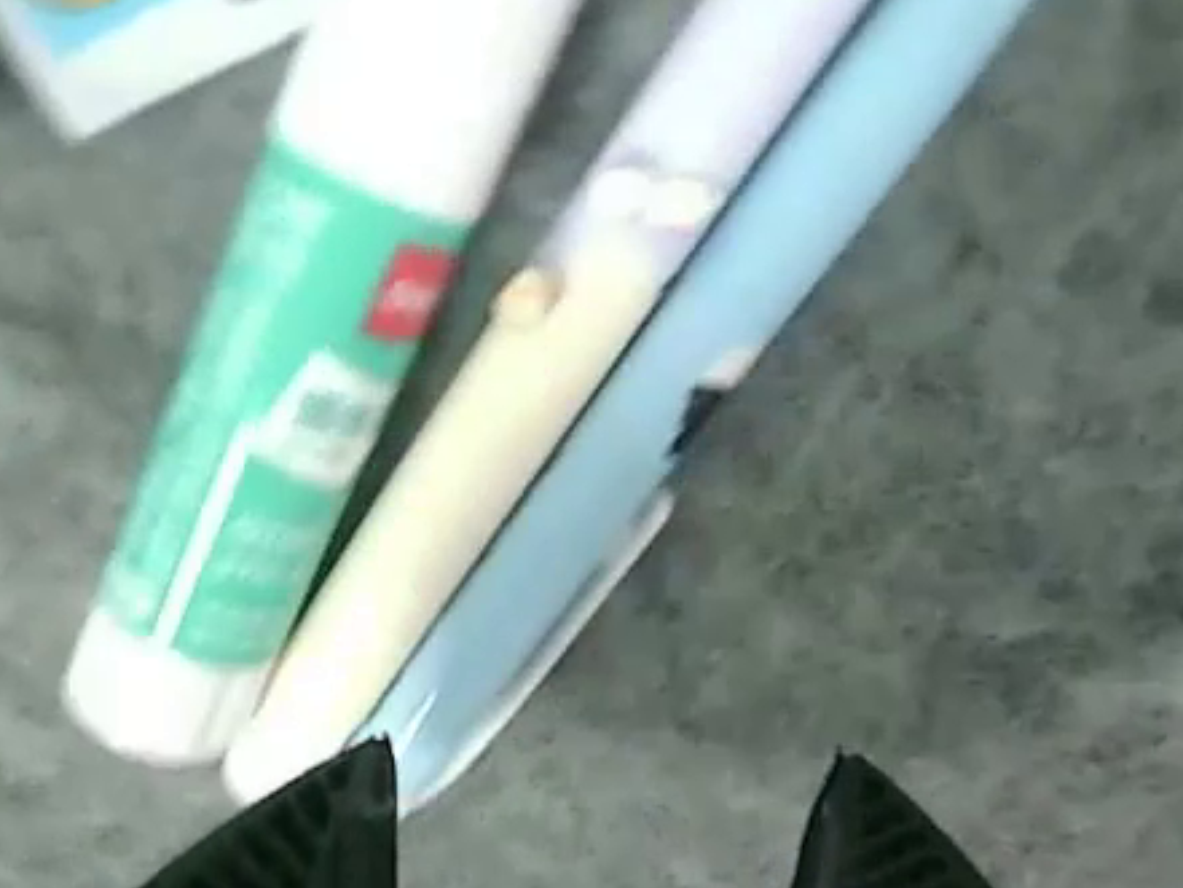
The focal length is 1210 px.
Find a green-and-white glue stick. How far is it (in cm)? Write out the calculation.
Location: (333, 352)
Endpoints: (207, 293), (399, 382)
Apparent size = √((399 - 207)² + (382 - 293)²) = 212 px
Physical size ≈ 2.0 cm
Depth = focal length · physical size / apparent size = 1210 · 2.0 / 212 = 11.4 cm
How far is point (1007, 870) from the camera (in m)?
0.153
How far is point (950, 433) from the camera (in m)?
0.133
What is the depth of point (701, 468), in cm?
13.6
